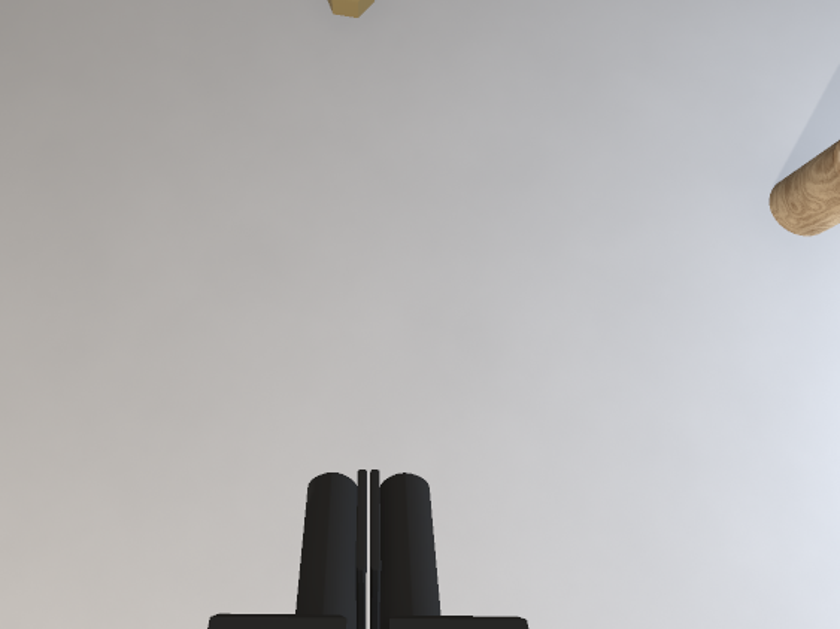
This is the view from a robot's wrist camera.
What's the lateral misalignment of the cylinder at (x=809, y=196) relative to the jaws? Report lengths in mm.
212 mm right to line up with the cylinder at (x=809, y=196).

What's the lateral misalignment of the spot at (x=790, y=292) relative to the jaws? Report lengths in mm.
214 mm right to line up with the spot at (x=790, y=292).

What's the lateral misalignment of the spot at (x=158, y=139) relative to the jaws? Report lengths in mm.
115 mm left to line up with the spot at (x=158, y=139).

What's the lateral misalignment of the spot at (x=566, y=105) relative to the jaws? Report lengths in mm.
109 mm right to line up with the spot at (x=566, y=105).

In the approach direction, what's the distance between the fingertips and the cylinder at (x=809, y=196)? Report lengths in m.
0.203 m.

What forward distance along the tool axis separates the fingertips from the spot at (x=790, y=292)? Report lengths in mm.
190 mm along the approach axis.

